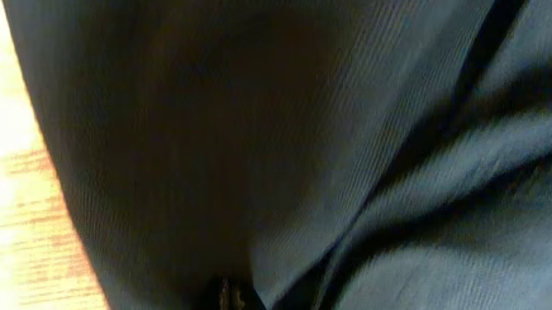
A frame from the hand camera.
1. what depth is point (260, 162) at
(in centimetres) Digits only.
10.6
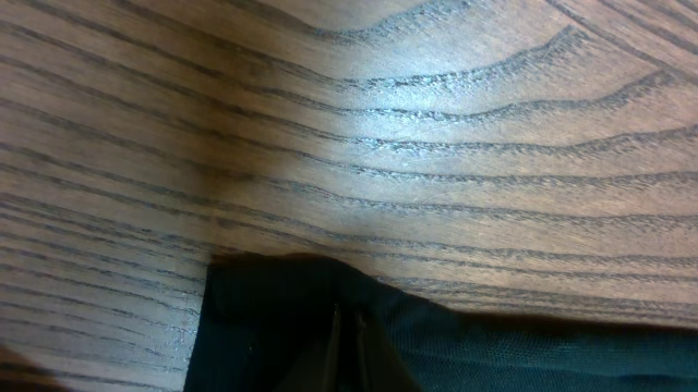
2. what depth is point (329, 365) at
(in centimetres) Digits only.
6.3
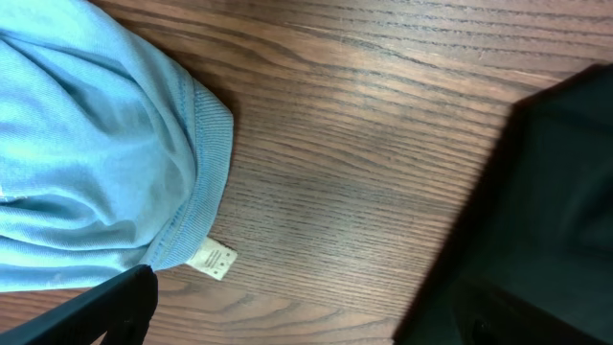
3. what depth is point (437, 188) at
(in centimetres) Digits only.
17.2
